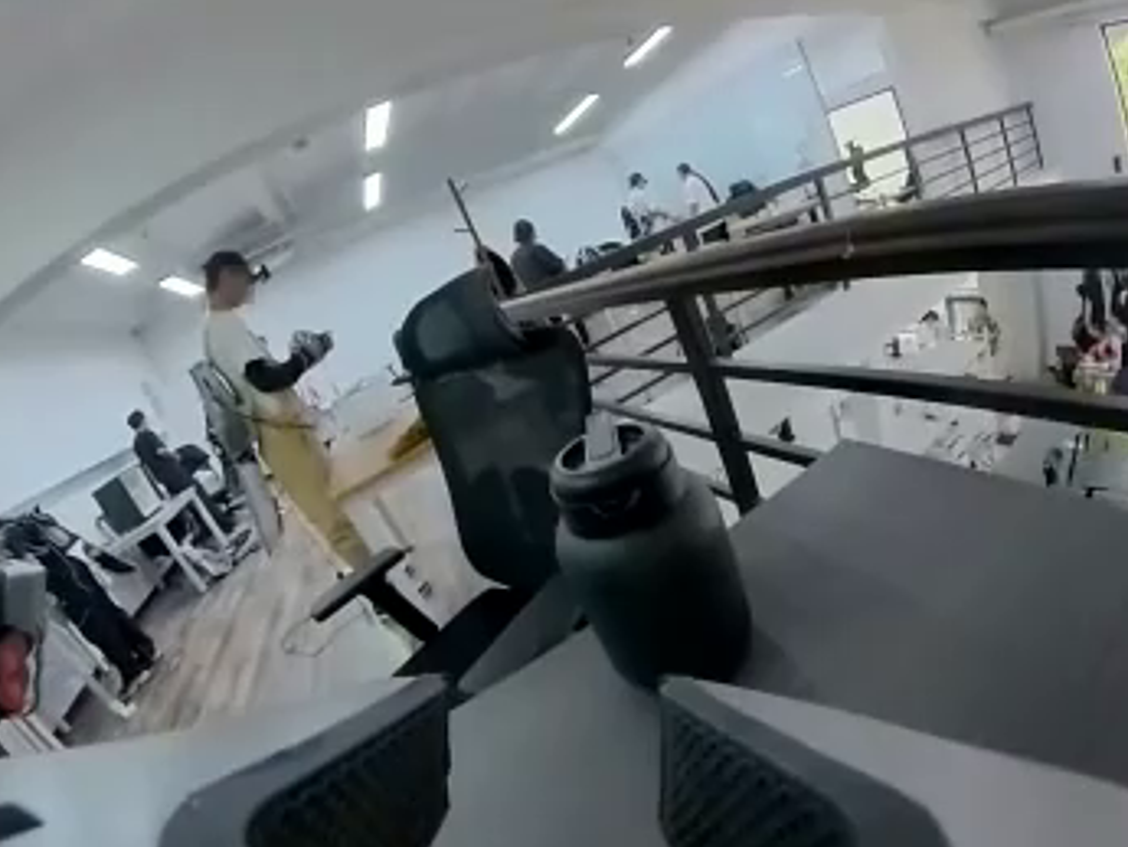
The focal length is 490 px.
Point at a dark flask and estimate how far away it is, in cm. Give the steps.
Location: (649, 557)
Opposite edges: (571, 581), (725, 524)
Span in the image = sqrt((725 - 571)^2 + (581 - 524)^2) = 164 px
Physical span ≈ 12.0 cm
Distance from the camera = focal length * physical span / span in the image = 490 * 12.0 / 164 = 35.9 cm
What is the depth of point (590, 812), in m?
0.32
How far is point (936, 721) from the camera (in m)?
0.26
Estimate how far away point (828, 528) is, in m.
0.46
